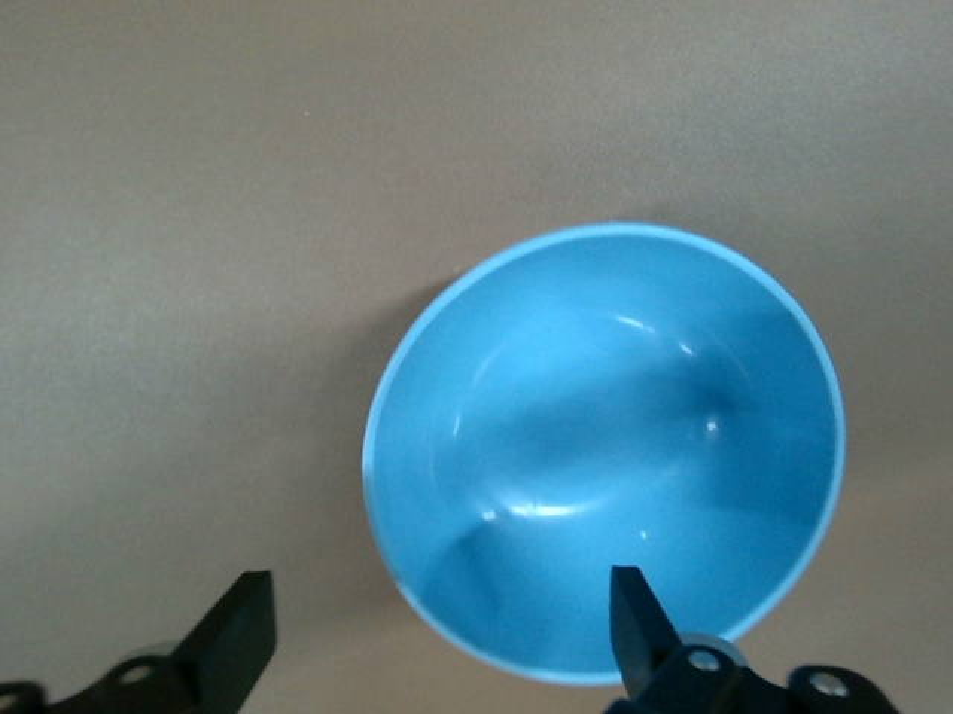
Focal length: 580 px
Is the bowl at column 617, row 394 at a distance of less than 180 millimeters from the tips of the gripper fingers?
Yes

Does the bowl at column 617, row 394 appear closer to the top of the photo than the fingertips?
Yes

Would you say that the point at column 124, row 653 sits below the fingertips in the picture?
Yes

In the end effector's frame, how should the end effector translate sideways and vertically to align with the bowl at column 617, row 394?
Right: 57 millimeters, up: 48 millimeters

